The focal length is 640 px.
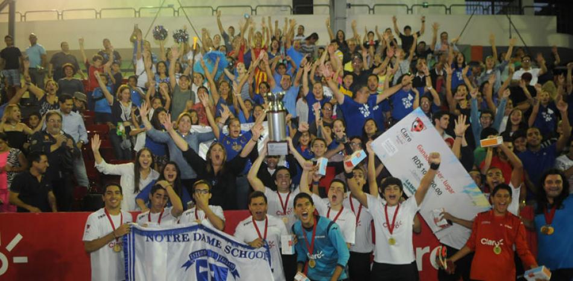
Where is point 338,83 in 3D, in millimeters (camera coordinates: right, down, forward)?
(982, -1079, 12180)

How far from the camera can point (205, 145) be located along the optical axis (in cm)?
1005

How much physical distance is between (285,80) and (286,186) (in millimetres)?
4268

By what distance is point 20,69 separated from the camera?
15688mm

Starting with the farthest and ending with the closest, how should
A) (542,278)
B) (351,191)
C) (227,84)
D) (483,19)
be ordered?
(483,19) > (227,84) > (351,191) > (542,278)

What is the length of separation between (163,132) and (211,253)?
9.15 feet

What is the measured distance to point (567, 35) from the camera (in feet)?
72.8

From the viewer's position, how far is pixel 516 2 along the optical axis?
23.5 meters

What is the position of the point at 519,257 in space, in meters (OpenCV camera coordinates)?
(2.82, 1.42, 7.75)

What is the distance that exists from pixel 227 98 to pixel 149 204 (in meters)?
3.76

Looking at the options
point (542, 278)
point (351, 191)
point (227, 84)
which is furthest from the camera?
point (227, 84)

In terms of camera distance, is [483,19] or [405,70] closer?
[405,70]

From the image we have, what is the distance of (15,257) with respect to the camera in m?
8.42

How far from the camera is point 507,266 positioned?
729 centimetres

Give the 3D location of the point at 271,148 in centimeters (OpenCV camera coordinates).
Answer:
(-12, 7, 527)

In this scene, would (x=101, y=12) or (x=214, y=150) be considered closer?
(x=214, y=150)

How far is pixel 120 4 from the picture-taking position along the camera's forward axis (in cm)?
2353

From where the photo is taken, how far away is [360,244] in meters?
7.98

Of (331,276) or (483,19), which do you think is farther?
(483,19)

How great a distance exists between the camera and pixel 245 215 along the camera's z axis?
8.20 meters

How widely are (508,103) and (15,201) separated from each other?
866 centimetres

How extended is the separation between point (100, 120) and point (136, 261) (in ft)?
20.9

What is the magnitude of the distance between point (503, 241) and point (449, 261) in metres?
0.69
